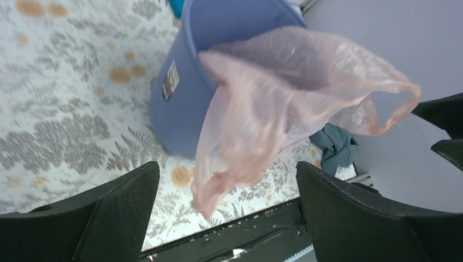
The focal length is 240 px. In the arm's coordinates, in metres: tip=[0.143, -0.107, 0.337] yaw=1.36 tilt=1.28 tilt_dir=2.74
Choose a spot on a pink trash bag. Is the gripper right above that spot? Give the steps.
Pink trash bag: pixel (296, 76)
Spot straight below the gripper: (129, 199)
Error right in the picture: about 0.171 m
Error up in the picture: about 0.173 m
Picture right, in the arm's axes = (cos(yaw), sin(yaw)) = (cos(1.36), sin(1.36)) = (0.209, 0.978)
Picture up, in the arm's axes = (-sin(yaw), cos(yaw)) = (-0.978, 0.209)
Move = error right * picture right + error up * picture up = 0.171 * (0.209, 0.978) + 0.173 * (-0.978, 0.209) = (-0.133, 0.203) m
New position = tip + move = (0.143, -0.107) + (-0.133, 0.203) = (0.010, 0.096) m
Length of the move = sqrt((-0.133)^2 + 0.203^2) = 0.243 m
Lined up (within 0.02 m)? 0.243 >= 0.02, so no
